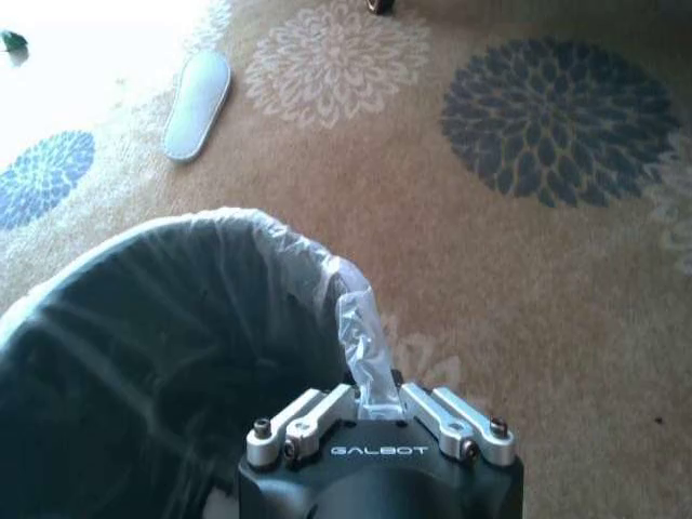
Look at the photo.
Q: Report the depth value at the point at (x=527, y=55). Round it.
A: Approximately 27 in
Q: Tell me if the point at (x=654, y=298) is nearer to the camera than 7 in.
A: No
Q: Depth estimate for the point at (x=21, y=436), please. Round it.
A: Approximately 8 in
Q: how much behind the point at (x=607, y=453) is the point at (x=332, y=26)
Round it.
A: Approximately 21 in
